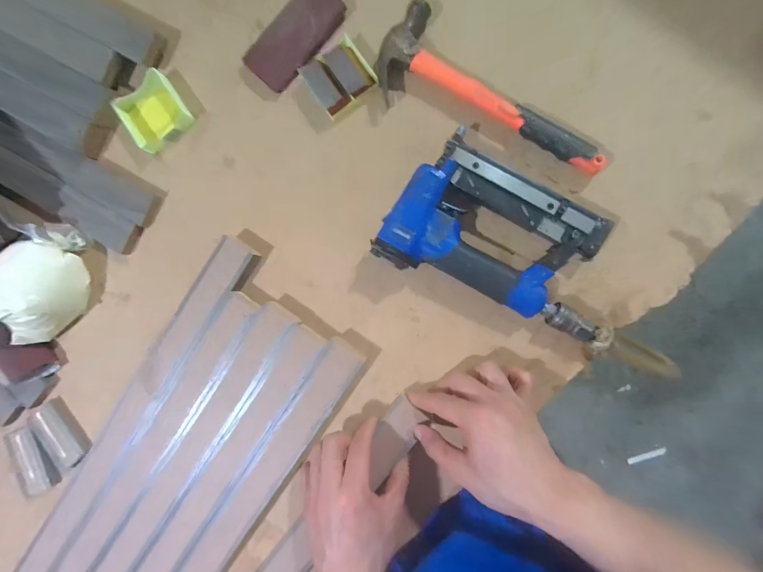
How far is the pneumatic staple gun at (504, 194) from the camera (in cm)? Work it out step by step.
Opposite edges: (384, 216), (612, 339)
True size ≈ 25.7 cm
Apparent size = √((612 − 384)² + (339 − 216)²) = 259 px
Focal length ≈ 340 px
Distance from the camera = focal length × true size / apparent size = 340 × 25.7 / 259 = 33.7 cm
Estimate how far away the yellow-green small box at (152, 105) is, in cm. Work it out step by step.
Opposite edges: (146, 71), (190, 127)
True size ≈ 8.1 cm
Apparent size = √((190 − 146)² + (127 − 71)²) = 71 px
Distance from the camera = focal length × true size / apparent size = 340 × 8.1 / 71 = 38.8 cm
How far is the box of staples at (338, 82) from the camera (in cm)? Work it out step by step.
Opposite edges: (314, 98), (364, 59)
True size ≈ 6.7 cm
Apparent size = √((364 − 314)² + (98 − 59)²) = 63 px
Distance from the camera = focal length × true size / apparent size = 340 × 6.7 / 63 = 36.2 cm
